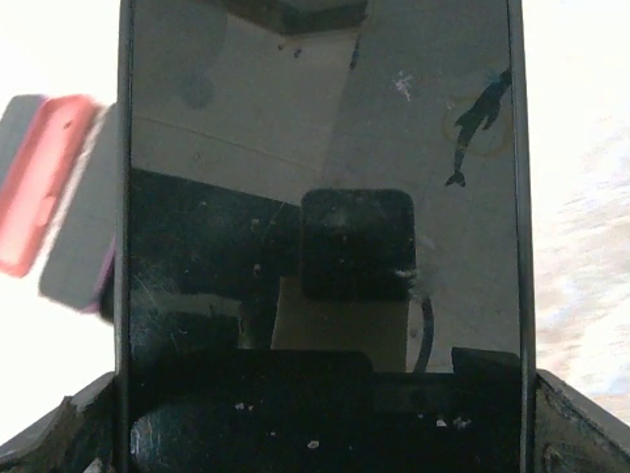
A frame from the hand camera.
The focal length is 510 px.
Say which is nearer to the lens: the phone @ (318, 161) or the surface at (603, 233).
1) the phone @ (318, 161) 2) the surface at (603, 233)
1
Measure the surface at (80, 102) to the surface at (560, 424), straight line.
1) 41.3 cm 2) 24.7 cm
1
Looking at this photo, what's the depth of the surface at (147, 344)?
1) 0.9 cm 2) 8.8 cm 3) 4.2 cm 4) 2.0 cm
2
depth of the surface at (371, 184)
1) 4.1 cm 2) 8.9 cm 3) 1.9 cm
2
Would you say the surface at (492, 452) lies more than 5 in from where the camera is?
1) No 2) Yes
1
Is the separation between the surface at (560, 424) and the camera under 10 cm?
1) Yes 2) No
1
